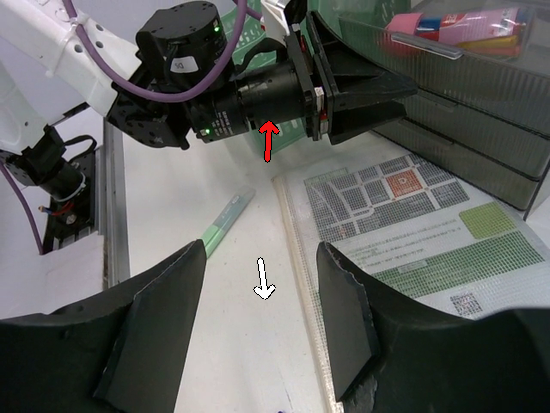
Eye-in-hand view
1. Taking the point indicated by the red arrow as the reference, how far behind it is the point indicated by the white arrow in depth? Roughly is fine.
52 millimeters.
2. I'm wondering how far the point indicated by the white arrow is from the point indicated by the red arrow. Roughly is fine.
188 millimeters.
